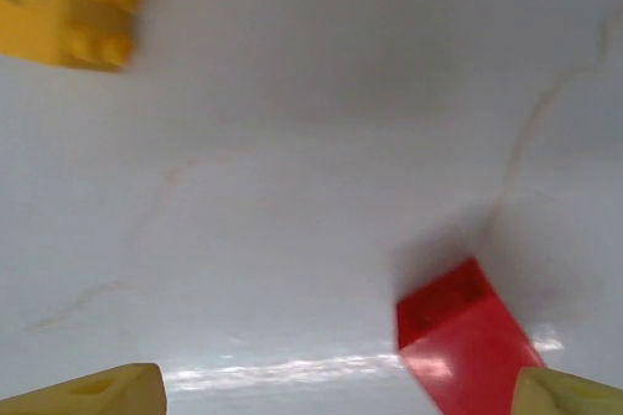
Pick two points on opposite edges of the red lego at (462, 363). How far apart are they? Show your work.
Physical size ≈ 3.1 cm
Edges: (425, 388), (519, 326)
Size in the image = √((519 - 425)² + (388 - 326)²) = 113 px
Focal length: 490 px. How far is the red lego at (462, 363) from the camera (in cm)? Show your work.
Distance = focal length × physical size / size in the image = 490 × 3.1 / 113 = 13.4 cm
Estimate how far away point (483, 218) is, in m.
0.15
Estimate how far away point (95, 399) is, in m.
0.07
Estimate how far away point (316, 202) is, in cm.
15.9
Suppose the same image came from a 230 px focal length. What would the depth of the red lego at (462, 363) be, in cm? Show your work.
Distance = focal length × physical size / size in the image = 230 × 3.1 / 113 = 6.3 cm
